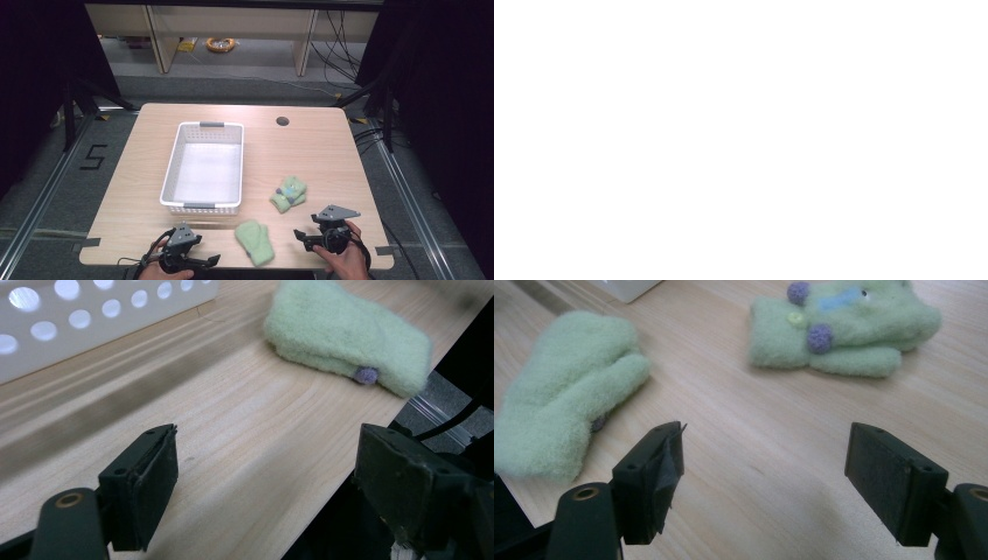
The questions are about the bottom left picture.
3D distance between the spot at [345, 516] and the white perforated plastic basket near [88, 321] (meters): 0.218
camera range to the spot at [471, 306] (meters): 0.259
further back: the spot at [188, 428] or the spot at [345, 516]: spot at [345, 516]
distance camera to the white perforated plastic basket near [88, 321] (meters): 0.117
the spot at [67, 346] camera range (meters): 0.119
the spot at [399, 448] camera range (meters): 0.075
